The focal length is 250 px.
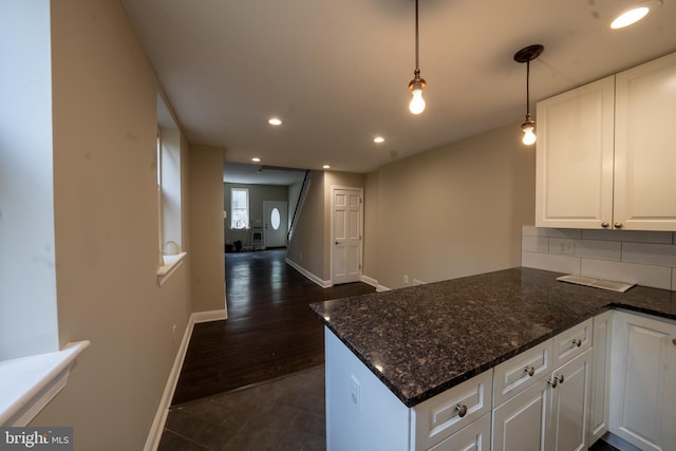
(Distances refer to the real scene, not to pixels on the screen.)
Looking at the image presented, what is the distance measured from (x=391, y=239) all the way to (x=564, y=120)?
2.84 metres

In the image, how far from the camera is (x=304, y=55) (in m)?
1.49

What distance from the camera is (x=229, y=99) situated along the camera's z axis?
6.72 feet

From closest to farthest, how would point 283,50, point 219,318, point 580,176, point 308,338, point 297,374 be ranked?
point 283,50 < point 580,176 < point 297,374 < point 308,338 < point 219,318

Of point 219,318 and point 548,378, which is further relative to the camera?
point 219,318

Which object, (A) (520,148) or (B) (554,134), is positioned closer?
(B) (554,134)

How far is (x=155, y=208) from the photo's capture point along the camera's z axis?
168 centimetres

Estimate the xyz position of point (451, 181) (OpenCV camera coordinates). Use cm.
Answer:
(147, -58, 320)

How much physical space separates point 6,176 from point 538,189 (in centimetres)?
284

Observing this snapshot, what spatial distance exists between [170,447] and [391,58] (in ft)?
9.05

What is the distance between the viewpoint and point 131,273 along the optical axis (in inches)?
49.1

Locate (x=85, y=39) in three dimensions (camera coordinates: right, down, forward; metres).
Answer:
(-0.90, -0.66, 0.87)

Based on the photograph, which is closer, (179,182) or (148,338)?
(148,338)

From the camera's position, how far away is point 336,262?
5.14 m

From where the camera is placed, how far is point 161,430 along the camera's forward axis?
1.63 metres

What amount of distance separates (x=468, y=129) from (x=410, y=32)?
1742mm

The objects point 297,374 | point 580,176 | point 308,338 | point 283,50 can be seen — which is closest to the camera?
point 283,50

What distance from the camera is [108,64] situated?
3.41ft

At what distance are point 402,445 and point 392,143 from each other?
305cm

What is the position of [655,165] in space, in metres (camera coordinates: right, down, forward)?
(1.90, -0.36, 1.48)

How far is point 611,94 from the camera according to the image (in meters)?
1.64

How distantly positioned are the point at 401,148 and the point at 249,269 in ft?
16.1

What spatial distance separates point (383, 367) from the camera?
828 mm
